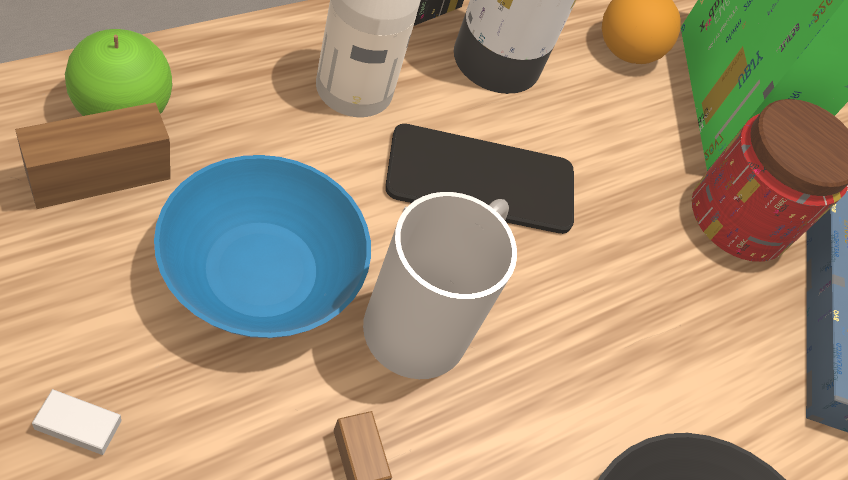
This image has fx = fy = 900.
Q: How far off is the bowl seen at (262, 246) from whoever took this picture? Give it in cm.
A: Approximately 60.1 centimeters
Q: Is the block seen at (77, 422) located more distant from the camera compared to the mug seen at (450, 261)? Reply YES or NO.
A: NO
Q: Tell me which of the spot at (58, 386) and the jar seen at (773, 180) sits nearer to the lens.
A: The spot at (58, 386)
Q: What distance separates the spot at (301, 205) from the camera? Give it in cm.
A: Approximately 61.0 centimeters
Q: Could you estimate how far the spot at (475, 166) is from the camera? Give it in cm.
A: Approximately 67.3 centimeters
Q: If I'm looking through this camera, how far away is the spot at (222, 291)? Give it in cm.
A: Approximately 57.6 centimeters
